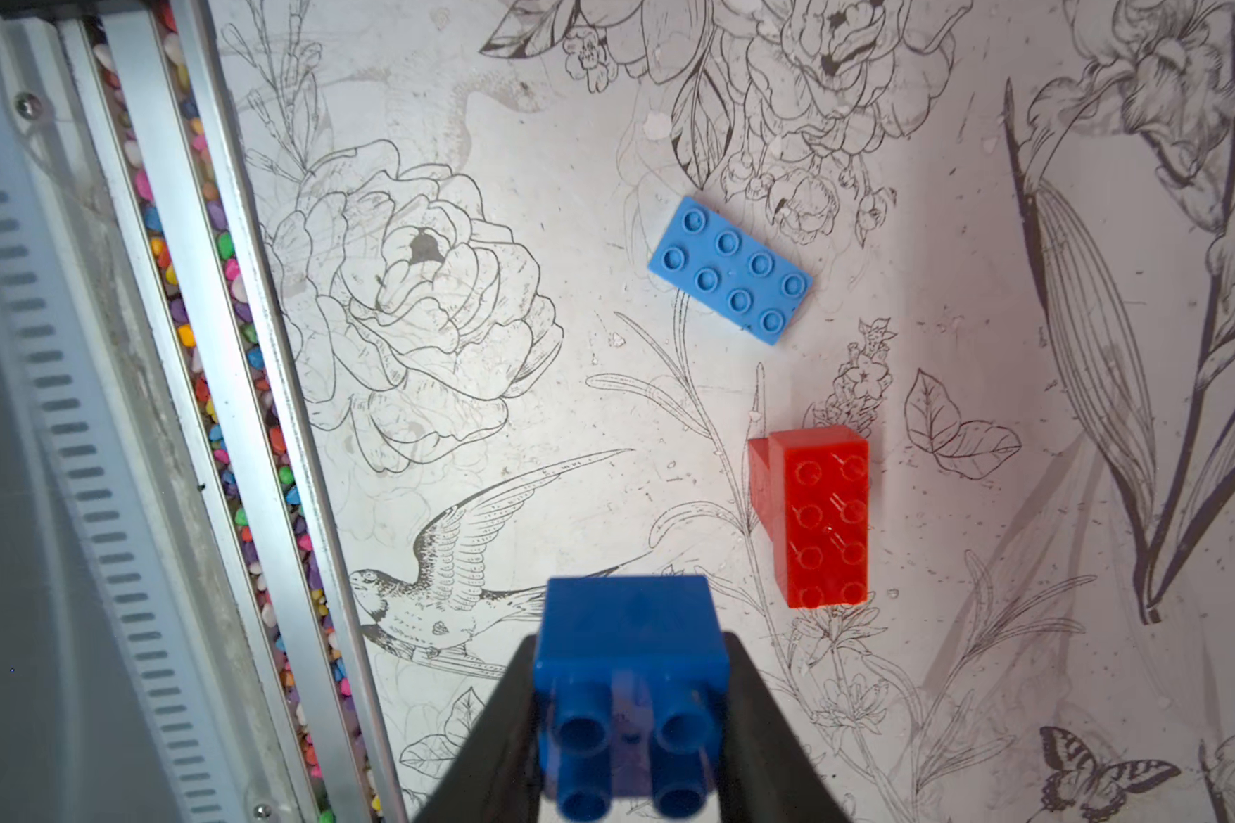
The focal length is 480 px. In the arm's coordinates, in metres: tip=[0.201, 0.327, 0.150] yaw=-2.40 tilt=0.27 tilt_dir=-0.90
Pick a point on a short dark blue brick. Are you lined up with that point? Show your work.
Short dark blue brick: at (626, 638)
Going straight down, the gripper lands at: (631, 663)
Gap right in the picture ≈ -0.001 m
Gap up in the picture ≈ 0.015 m
Picture right, in the arm's axes = (cos(yaw), sin(yaw)) = (cos(-2.40), sin(-2.40)) = (-0.737, -0.675)
Picture up, in the arm's axes = (-sin(yaw), cos(yaw)) = (0.675, -0.737)
Move = gap right * picture right + gap up * picture up = -0.001 * (-0.737, -0.675) + 0.015 * (0.675, -0.737) = (0.011, -0.010) m
Goal = tip + move = (0.201, 0.327) + (0.011, -0.010) = (0.212, 0.317) m
Length of the move = sqrt(0.011^2 + (-0.010)^2) = 0.015 m
Lined up (within 0.02 m)? 0.015 < 0.02, so yes
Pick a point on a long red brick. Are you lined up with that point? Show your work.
Long red brick: at (823, 520)
Going straight down, the gripper lands at: (631, 663)
Gap right in the picture ≈ 0.074 m
Gap up in the picture ≈ -0.009 m (measured in the arm's xy plane; from this camera angle, the point appears above the landing spot)
Picture right, in the arm's axes = (cos(yaw), sin(yaw)) = (cos(-2.40), sin(-2.40)) = (-0.737, -0.675)
Picture up, in the arm's axes = (-sin(yaw), cos(yaw)) = (0.675, -0.737)
Move = gap right * picture right + gap up * picture up = 0.074 * (-0.737, -0.675) + (-0.009) * (0.675, -0.737) = (-0.061, -0.043) m
Goal = tip + move = (0.201, 0.327) + (-0.061, -0.043) = (0.140, 0.284) m
Length of the move = sqrt((-0.061)^2 + (-0.043)^2) = 0.075 m
Lined up (within 0.02 m)? 0.075 >= 0.02, so no
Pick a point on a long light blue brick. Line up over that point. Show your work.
Long light blue brick: at (730, 270)
Going straight down, the gripper lands at: (631, 663)
Gap right in the picture ≈ 0.043 m
Gap up in the picture ≈ 0.077 m
Picture right, in the arm's axes = (cos(yaw), sin(yaw)) = (cos(-2.40), sin(-2.40)) = (-0.737, -0.675)
Picture up, in the arm's axes = (-sin(yaw), cos(yaw)) = (0.675, -0.737)
Move = gap right * picture right + gap up * picture up = 0.043 * (-0.737, -0.675) + 0.077 * (0.675, -0.737) = (0.020, -0.086) m
Goal = tip + move = (0.201, 0.327) + (0.020, -0.086) = (0.221, 0.241) m
Length of the move = sqrt(0.020^2 + (-0.086)^2) = 0.088 m
Lined up to begin with (within 0.02 m)? 0.088 >= 0.02, so no
